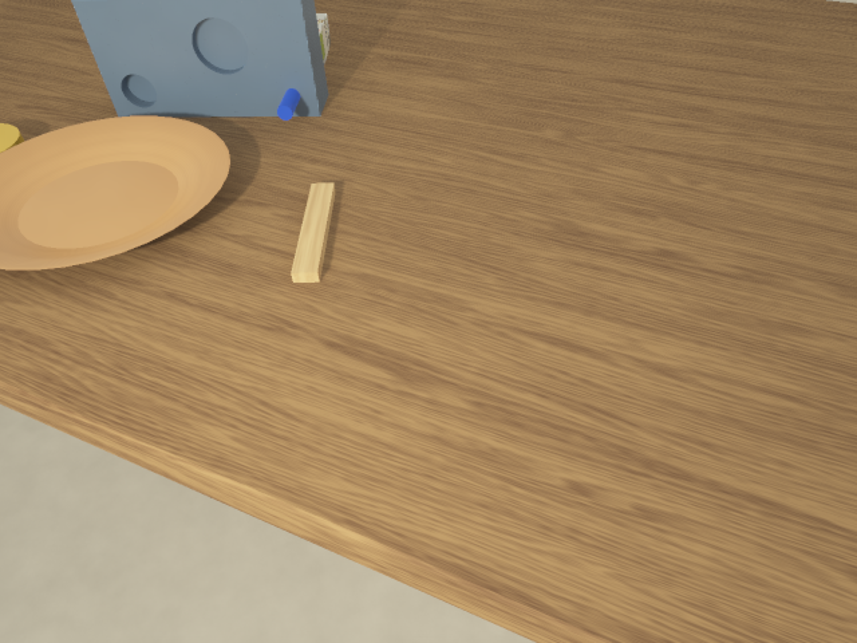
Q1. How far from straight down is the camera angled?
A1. 45°

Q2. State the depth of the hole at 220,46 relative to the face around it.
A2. 0.9 centimetres

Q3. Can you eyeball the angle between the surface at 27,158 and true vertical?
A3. 66°

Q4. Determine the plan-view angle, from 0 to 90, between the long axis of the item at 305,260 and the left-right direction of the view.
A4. 90°

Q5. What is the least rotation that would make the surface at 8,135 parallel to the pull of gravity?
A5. 89°

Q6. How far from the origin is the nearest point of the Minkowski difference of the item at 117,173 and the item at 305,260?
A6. 6.0 centimetres

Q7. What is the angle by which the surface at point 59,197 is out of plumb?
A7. 90°

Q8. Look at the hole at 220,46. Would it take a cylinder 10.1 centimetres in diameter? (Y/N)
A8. N

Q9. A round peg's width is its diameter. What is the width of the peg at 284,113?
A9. 1.3 centimetres

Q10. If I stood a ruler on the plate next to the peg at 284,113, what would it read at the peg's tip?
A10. 3.2 centimetres

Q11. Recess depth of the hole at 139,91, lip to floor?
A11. 1.2 centimetres

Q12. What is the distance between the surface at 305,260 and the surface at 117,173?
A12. 20.7 centimetres

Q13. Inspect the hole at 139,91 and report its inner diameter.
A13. 3.1 centimetres

